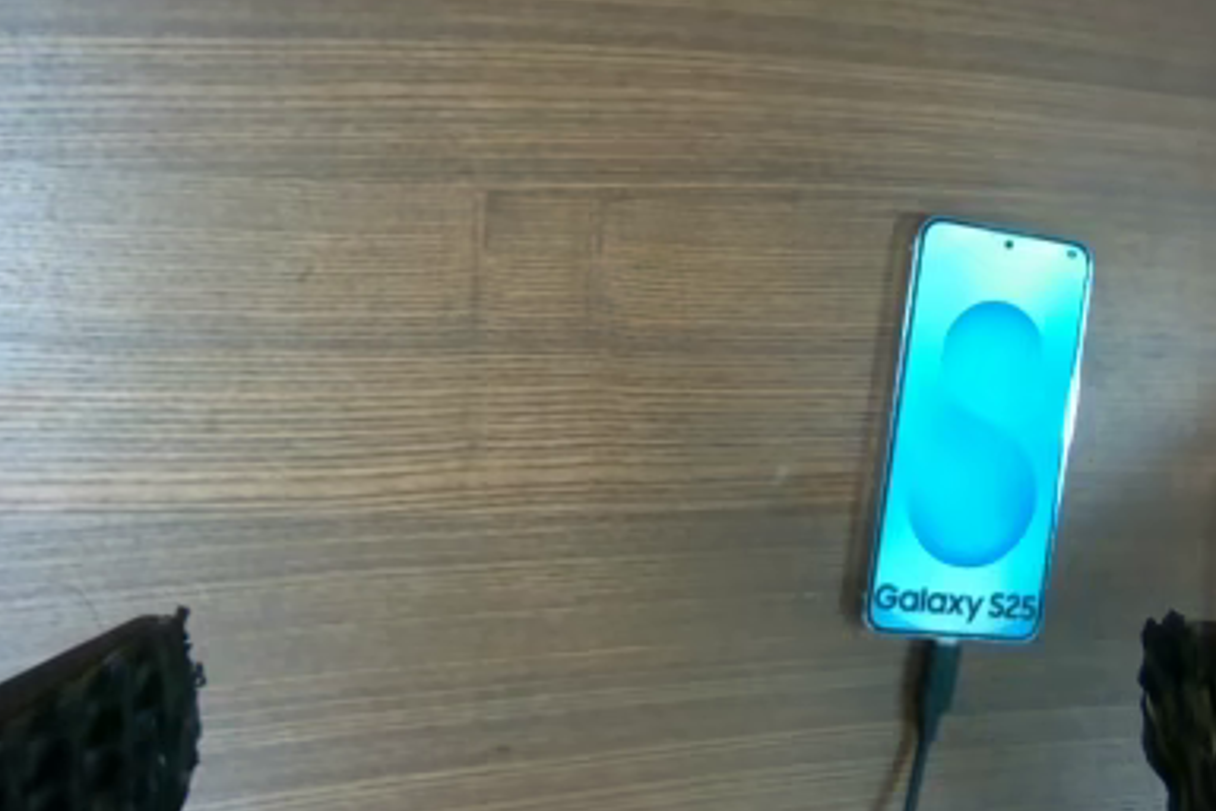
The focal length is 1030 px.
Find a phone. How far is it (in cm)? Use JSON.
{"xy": [983, 413], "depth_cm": 36.5}
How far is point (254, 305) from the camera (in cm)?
30.7
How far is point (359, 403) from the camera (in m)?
0.32
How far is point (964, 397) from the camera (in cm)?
36.3
